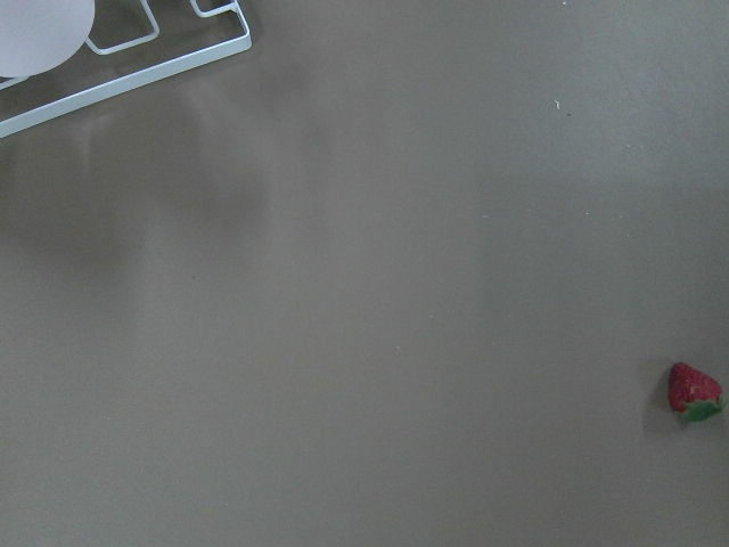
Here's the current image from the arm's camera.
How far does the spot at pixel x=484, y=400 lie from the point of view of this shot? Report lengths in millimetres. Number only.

344

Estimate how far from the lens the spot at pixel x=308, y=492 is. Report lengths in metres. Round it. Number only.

0.32

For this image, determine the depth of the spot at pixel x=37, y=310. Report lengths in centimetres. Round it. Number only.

33

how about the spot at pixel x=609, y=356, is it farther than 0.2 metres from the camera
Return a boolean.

True

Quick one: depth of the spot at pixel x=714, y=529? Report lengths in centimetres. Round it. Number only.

34

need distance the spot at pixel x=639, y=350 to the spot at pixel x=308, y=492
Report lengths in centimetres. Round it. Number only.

24

